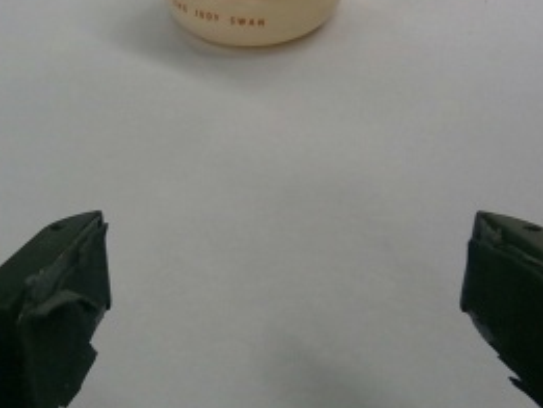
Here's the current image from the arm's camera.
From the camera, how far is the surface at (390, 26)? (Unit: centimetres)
26.5 centimeters

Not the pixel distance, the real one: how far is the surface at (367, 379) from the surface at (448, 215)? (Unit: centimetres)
7.6 centimeters

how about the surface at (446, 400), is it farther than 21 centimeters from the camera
No

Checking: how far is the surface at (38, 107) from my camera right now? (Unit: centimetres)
22.2 centimeters

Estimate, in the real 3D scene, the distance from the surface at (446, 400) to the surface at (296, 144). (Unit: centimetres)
11.8 centimeters

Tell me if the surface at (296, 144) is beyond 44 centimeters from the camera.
No

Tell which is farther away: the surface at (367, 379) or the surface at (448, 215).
The surface at (448, 215)

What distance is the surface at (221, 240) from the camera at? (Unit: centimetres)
17.6 centimeters

